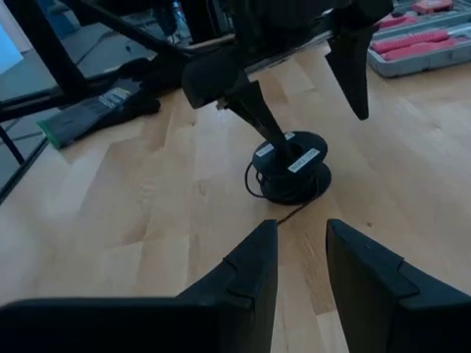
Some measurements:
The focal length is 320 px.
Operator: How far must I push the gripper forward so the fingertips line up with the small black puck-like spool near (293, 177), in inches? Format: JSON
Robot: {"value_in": 6.0}
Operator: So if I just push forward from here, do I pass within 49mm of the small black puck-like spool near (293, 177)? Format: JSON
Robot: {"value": true}
